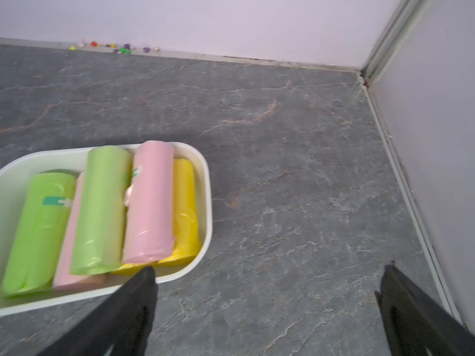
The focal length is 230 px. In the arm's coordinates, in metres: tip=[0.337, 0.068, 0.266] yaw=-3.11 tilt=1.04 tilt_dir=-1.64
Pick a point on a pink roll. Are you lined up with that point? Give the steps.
Pink roll: pixel (148, 234)
Where the gripper would land, going straight down: (233, 301)
Gap right in the picture ≈ -0.099 m
Gap up in the picture ≈ 0.054 m
Picture right, in the arm's axes = (cos(yaw), sin(yaw)) = (cos(-3.11), sin(-3.11)) = (-1.000, -0.032)
Picture up, in the arm's axes = (-sin(yaw), cos(yaw)) = (0.032, -1.000)
Move = gap right × picture right + gap up × picture up = -0.099 × (-1.000, -0.032) + 0.054 × (0.032, -1.000) = (0.101, -0.051) m
New position = tip + move = (0.337, 0.068) + (0.101, -0.051) = (0.438, 0.017) m
Distance to move = √(0.101² + (-0.051)²) = 0.113 m
Lined up (within 0.02 m)? 0.113 ≥ 0.02, so no
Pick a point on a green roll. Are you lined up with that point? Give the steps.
Green roll: pixel (44, 216)
Where the gripper would land, going straight down: (233, 301)
Gap right in the picture ≈ -0.233 m
Gap up in the picture ≈ 0.076 m
Picture right, in the arm's axes = (cos(yaw), sin(yaw)) = (cos(-3.11), sin(-3.11)) = (-1.000, -0.032)
Picture up, in the arm's axes = (-sin(yaw), cos(yaw)) = (0.032, -1.000)
Move = gap right × picture right + gap up × picture up = -0.233 × (-1.000, -0.032) + 0.076 × (0.032, -1.000) = (0.235, -0.069) m
New position = tip + move = (0.337, 0.068) + (0.235, -0.069) = (0.572, -0.001) m
Distance to move = √(0.235² + (-0.069)²) = 0.245 m
Lined up (within 0.02 m)? 0.245 ≥ 0.02, so no
